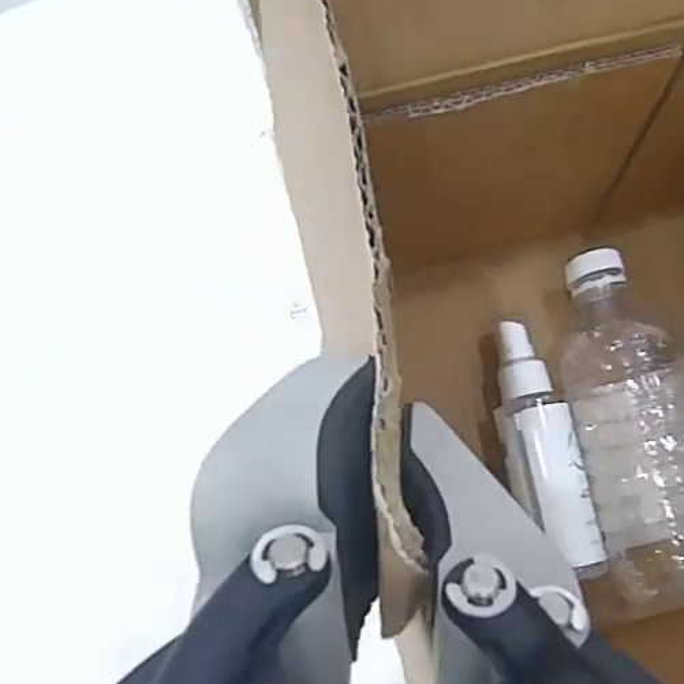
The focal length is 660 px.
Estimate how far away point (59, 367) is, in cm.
40.2
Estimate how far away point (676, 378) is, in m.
0.311
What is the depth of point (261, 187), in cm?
41.1
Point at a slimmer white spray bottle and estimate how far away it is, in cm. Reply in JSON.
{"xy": [548, 455], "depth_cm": 33.0}
